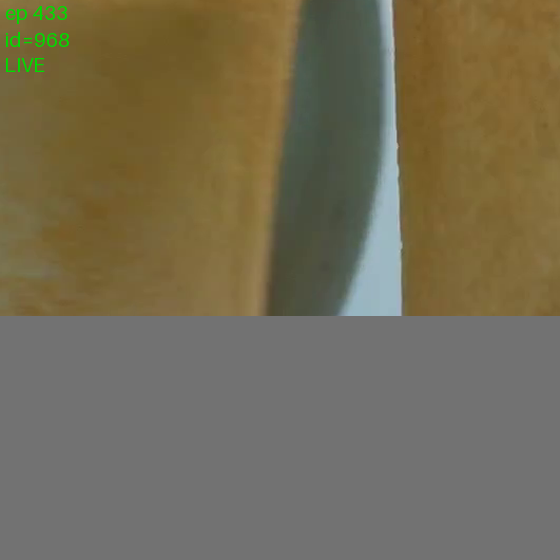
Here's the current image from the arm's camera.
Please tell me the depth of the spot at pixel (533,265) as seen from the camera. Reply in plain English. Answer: Approximately 11.6 cm.
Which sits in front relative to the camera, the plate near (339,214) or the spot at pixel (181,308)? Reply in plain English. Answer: The spot at pixel (181,308) is the nearer one.
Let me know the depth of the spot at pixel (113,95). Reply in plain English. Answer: Maybe 16.6 cm.
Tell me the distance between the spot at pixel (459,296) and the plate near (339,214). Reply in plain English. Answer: 8.4 cm or so.
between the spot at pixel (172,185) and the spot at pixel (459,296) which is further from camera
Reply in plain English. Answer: The spot at pixel (172,185) is more distant.
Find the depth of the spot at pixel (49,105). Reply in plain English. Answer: About 15.8 cm.
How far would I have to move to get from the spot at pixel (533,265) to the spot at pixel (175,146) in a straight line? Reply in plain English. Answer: Just about 8.0 cm.
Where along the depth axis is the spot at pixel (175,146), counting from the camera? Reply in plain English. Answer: 17.7 cm from the camera.
